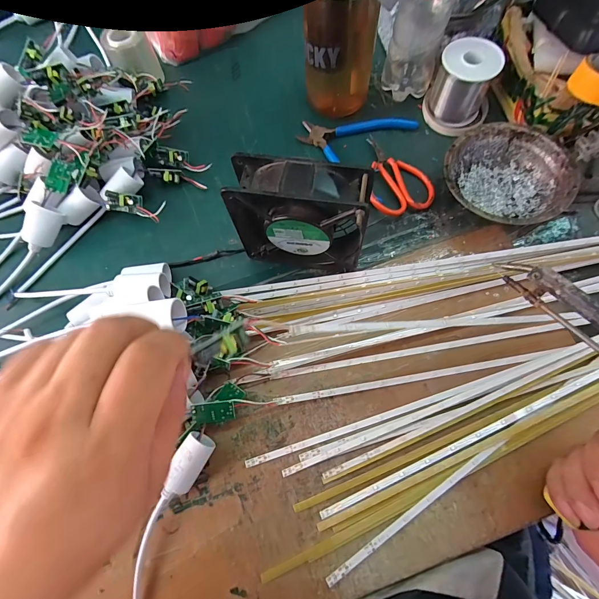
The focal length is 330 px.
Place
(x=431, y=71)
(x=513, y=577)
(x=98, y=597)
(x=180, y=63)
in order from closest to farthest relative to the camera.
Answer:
(x=98, y=597) < (x=513, y=577) < (x=431, y=71) < (x=180, y=63)

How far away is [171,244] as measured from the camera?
0.383m

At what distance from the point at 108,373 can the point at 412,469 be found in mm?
256

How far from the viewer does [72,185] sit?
0.367m

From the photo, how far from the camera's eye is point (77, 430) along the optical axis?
0.399ft

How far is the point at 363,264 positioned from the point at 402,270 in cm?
4.3

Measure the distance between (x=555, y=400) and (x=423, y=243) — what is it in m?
0.191

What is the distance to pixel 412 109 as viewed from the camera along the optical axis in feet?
1.427

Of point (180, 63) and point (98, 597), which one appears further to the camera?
point (180, 63)

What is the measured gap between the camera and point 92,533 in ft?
0.401

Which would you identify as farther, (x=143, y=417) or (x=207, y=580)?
(x=207, y=580)

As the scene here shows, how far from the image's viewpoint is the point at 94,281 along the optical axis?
37.1 cm

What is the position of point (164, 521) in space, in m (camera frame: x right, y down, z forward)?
(-0.117, 0.193, 0.284)

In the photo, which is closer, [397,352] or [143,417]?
[143,417]

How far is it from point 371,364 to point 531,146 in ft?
1.005

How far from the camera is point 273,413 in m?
0.307

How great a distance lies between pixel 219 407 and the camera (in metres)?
0.283

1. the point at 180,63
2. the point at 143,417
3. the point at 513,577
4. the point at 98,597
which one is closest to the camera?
the point at 143,417

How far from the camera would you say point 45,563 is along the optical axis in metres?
0.119

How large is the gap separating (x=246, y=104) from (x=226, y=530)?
489mm

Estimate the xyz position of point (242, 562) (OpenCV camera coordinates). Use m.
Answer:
(-0.047, 0.218, 0.270)

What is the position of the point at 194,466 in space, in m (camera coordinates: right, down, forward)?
(-0.088, 0.140, 0.274)

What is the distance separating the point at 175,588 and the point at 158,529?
4.5 cm
